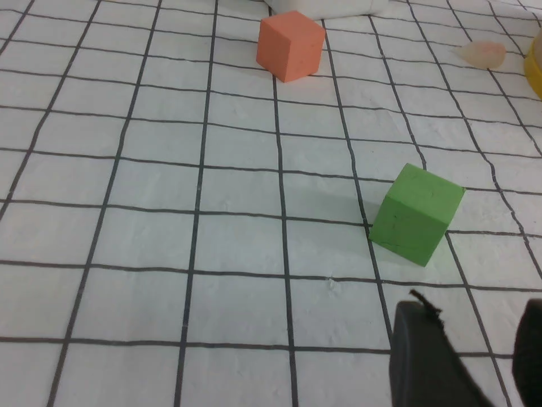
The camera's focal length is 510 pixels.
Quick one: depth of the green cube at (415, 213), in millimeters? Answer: Looks like 264 mm.
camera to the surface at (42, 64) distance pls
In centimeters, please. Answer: Roughly 38.5 cm from the viewpoint.
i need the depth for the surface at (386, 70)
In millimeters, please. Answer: 457 mm from the camera.
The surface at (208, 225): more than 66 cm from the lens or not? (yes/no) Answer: No
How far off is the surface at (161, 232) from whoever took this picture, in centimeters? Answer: Around 27.9 cm.
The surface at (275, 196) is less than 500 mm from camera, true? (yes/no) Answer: Yes
